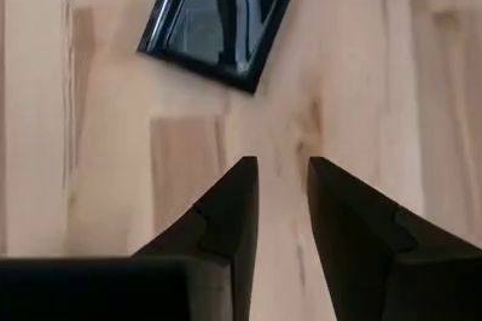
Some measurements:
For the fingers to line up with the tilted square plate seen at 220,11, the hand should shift 2.5 cm to the left.
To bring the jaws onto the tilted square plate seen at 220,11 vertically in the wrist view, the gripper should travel 3.1 cm up.
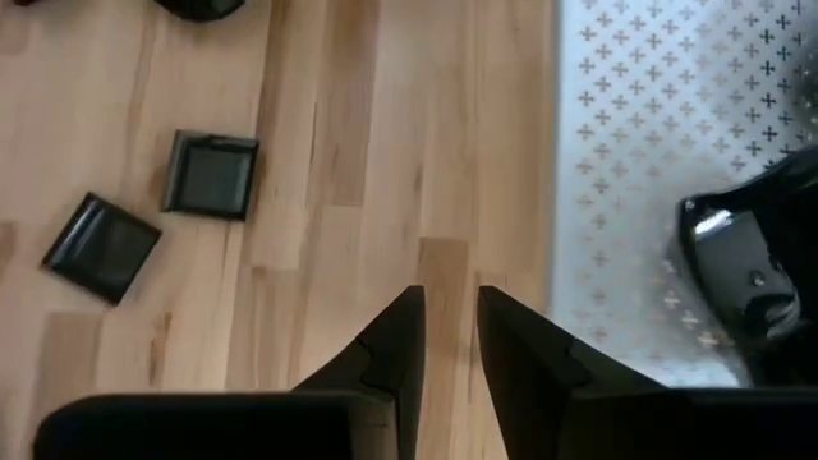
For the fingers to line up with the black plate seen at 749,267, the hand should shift 12.0 cm to the right.
